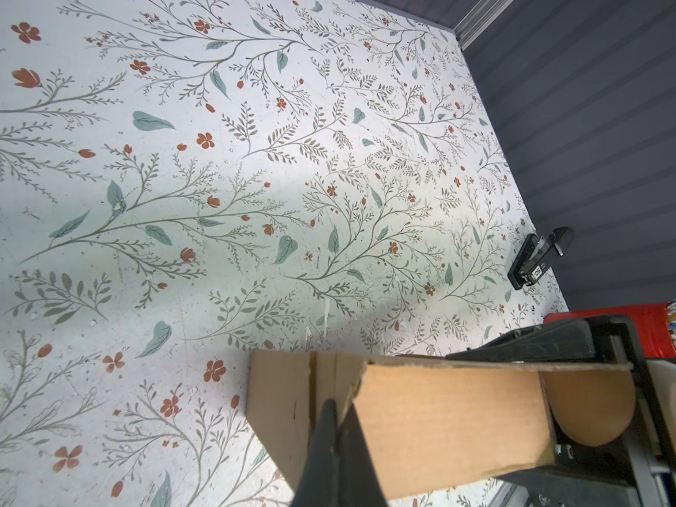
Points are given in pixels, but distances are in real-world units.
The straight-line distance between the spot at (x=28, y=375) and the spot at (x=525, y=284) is 60 cm.
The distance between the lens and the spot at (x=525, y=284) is 49 cm.
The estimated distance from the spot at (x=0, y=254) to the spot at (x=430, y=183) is 46 cm.
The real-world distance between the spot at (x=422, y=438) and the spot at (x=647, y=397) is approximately 13 cm.
